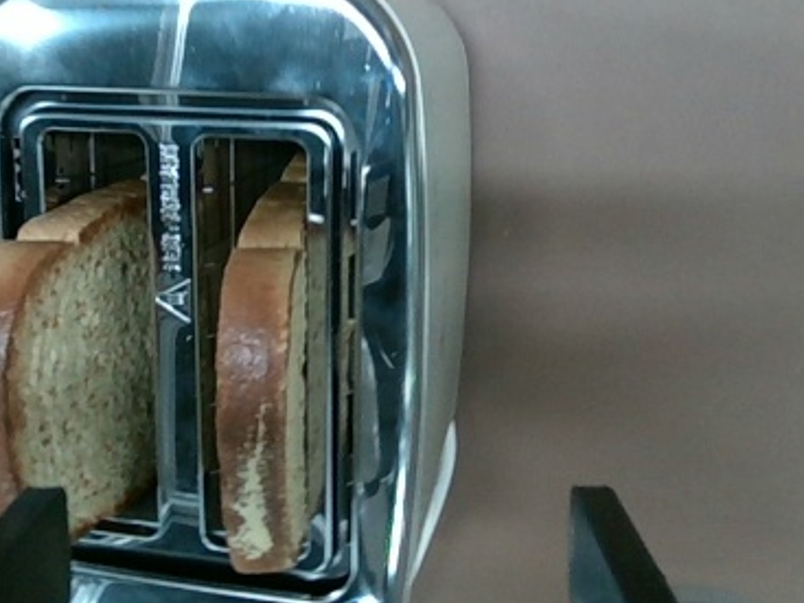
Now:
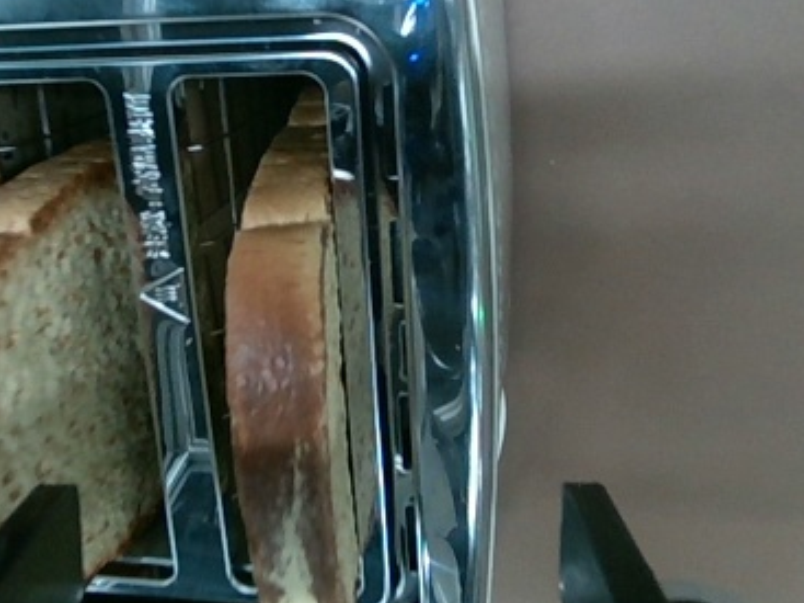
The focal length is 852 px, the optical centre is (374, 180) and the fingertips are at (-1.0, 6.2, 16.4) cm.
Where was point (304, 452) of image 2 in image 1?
[267, 409]
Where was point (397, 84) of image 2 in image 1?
[360, 153]
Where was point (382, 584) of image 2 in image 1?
[323, 551]
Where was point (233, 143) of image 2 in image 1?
[237, 190]
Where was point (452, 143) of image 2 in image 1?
[397, 198]
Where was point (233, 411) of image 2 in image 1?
[218, 377]
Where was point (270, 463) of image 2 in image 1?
[241, 416]
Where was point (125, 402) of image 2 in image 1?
[132, 389]
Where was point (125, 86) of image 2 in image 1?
[161, 139]
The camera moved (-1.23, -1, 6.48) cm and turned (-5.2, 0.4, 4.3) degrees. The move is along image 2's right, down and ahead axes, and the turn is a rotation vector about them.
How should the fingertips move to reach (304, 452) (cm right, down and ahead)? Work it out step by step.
Same point in image 1: (267, 409)
Lens distortion: small
With the camera's turn undone = (267, 409) rotated by (5.2, -0.4, -4.3) degrees = (277, 335)
Parallax in y = 335 - 452 = -117 px
Pixels from centre = 335 - 180 = 155 px
Depth = (focal length * move down - pixels from centre * move ahead) / parallax = (852 * (-1) - 155 * 6.48) / (-117) = (-852 - 1004.4) / (-117) = -1856.4 / (-117) = 15.9 cm
Right of the camera = (x - centre x) * depth / focal length = (304 - 374) * 15.9 / 852 = -1.3 cm
Down from the camera = (y - centre y) * depth / focal length = (452 - 180) * 15.9 / 852 = 5.1 cm
From the fingertips = (right, down, depth) - fingertips = (-1.3, 5.1, 15.9) - (-1.0, 6.2, 16.4) = (-0.3, -1.1, -0.5) cm
Between the fingers? maybe
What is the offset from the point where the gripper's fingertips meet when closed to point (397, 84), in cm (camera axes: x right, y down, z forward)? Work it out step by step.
Same point in image 1: (360, 153)
Lens distortion: small
With the camera's turn undone = (360, 153) rotated by (5.2, -0.4, -4.3) degrees = (349, 77)
Parallax in x = 349 - 397 = -48 px
Pixels from centre = 349 - 374 = -25 px
Depth = (focal length * move right - pixels from centre * move ahead) / parallax = (852 * (-1.23) - (-25) * 6.48) / (-48) = (-1047.96 - (-162)) / (-48) = -885.96 / (-48) = 18.5 cm
Right of the camera = (x - centre x) * depth / focal length = (397 - 374) * 18.5 / 852 = 0.5 cm
Down from the camera = (y - centre y) * depth / focal length = (84 - 180) * 18.5 / 852 = -2.1 cm
From the fingertips = (right, down, depth) - fingertips = (0.5, -2.1, 18.5) - (-1.0, 6.2, 16.4) = (1.5, -8.3, 2.1) cm
Between the fingers? no
